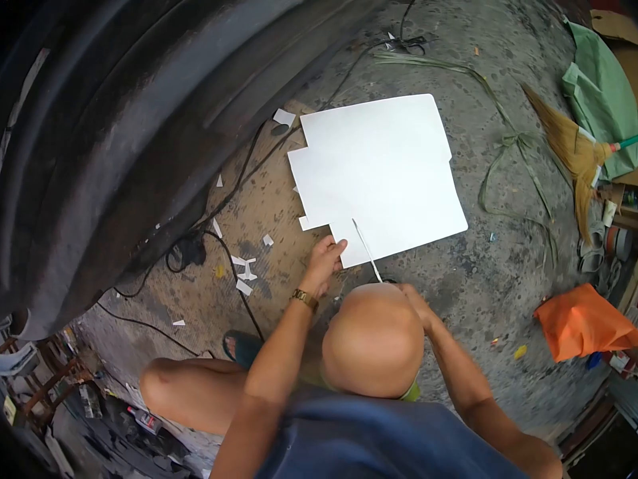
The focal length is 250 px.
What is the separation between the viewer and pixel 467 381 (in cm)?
31.8

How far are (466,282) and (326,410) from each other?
53.8cm

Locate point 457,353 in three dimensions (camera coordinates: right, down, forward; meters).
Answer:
(0.252, 0.209, 0.360)

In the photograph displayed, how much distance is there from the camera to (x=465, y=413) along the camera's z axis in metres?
0.302

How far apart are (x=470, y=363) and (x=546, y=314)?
0.590 metres

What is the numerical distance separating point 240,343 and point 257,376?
338 millimetres

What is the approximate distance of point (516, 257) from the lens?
23.00 inches

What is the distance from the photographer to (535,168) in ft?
1.656

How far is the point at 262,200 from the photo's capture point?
1.913ft

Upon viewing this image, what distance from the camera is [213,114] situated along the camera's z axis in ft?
0.726

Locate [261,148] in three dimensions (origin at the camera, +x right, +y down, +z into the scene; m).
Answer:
(-0.139, -0.219, 0.550)

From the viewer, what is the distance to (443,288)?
614 millimetres

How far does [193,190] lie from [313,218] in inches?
10.48

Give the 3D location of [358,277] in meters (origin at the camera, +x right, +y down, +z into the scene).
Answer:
(0.100, 0.098, 0.613)

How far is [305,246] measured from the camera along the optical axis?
59.9 centimetres

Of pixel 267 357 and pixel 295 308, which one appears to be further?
pixel 295 308

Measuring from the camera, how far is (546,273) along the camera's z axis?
0.577 m

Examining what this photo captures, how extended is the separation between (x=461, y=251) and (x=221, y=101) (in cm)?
64.8

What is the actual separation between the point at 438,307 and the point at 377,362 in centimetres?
50.2
